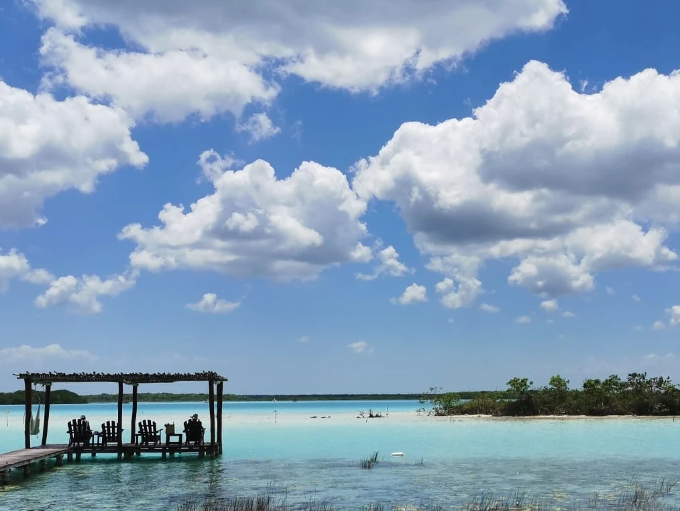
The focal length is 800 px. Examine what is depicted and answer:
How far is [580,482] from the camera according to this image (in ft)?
89.2

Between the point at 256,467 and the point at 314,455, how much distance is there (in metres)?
6.71

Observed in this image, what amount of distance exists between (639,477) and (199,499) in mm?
15968

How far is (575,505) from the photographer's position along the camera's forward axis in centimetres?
2114

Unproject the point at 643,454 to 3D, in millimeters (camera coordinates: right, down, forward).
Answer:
(15317, 10088, 38353)

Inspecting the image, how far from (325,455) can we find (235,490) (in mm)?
15855

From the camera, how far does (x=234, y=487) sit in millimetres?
28148

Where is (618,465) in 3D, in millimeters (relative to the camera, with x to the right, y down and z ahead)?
(12236, 9222, 33438)

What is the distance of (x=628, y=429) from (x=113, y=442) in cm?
3898

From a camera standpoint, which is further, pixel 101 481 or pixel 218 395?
pixel 218 395

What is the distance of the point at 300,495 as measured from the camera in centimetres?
2525

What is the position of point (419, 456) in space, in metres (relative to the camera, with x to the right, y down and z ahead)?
(4.07, 10.34, 39.87)

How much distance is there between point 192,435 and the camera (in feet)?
137

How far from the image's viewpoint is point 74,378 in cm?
4111

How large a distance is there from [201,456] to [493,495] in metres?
21.9

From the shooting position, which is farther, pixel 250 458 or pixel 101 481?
pixel 250 458

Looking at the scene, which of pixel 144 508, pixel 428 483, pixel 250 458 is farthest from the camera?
pixel 250 458

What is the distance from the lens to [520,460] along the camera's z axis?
36.3m

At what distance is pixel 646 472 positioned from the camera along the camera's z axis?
99.6 feet

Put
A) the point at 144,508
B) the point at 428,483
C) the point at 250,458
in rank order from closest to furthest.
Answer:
the point at 144,508
the point at 428,483
the point at 250,458

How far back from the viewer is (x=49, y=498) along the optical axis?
26.2m

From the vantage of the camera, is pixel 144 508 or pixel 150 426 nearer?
pixel 144 508

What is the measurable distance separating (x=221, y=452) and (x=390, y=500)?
21.5 metres
